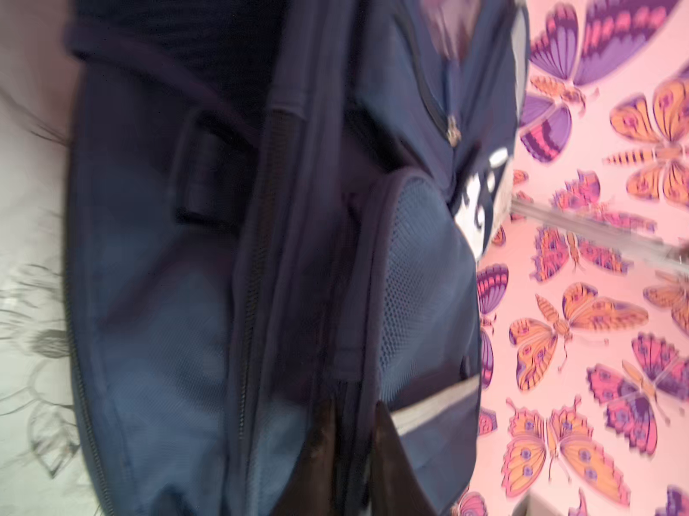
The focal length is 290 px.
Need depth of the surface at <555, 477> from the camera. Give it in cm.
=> 65.7 cm.
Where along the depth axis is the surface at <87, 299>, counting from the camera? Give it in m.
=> 0.123 m.
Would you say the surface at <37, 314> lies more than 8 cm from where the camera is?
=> Yes.
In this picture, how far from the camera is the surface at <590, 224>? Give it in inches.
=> 29.6 in.
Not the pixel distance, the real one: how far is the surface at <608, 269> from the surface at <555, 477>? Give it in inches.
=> 19.3 in.
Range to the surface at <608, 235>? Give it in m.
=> 0.732 m.
